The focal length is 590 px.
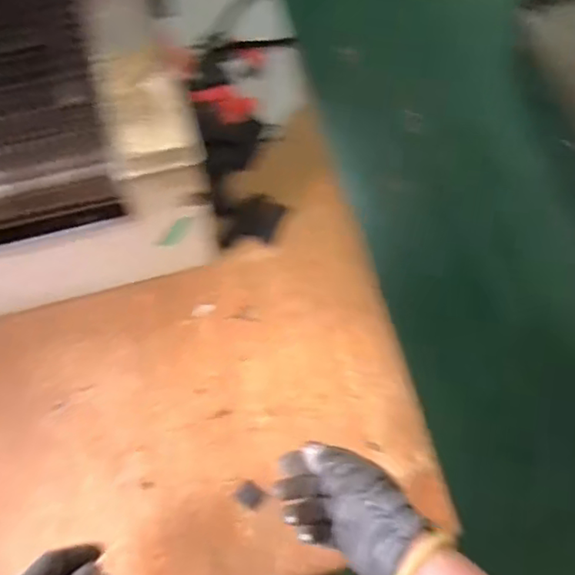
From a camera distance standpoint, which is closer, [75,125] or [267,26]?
[75,125]

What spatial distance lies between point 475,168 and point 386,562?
1817mm

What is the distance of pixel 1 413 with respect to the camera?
0.670m

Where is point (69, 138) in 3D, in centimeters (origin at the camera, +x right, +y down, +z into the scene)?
(-21.8, -14.8, 58.5)

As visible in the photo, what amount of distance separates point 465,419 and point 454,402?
2.67 inches

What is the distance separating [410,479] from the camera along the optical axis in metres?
0.645

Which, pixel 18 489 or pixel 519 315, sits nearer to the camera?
pixel 18 489

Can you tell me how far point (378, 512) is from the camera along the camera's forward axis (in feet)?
1.351

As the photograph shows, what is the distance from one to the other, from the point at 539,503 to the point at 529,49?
1334mm

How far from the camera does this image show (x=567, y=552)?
5.271 feet

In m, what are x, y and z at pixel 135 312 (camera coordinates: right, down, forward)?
(-0.188, 0.030, 0.729)

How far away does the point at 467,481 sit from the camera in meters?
1.882

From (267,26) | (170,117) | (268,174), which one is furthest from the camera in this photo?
(267,26)

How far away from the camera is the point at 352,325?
0.714 m

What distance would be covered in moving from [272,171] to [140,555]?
0.472m

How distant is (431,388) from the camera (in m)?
2.048

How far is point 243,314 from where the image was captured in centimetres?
71.6

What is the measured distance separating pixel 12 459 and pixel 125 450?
0.126 meters

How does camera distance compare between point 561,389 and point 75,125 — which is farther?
point 561,389

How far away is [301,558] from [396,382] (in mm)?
215

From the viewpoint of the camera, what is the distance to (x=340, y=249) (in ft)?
2.401

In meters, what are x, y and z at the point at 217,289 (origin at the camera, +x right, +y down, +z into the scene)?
(-0.086, 0.002, 0.728)

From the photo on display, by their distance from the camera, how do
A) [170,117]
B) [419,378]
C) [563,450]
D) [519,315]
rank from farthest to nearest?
[419,378] → [519,315] → [563,450] → [170,117]
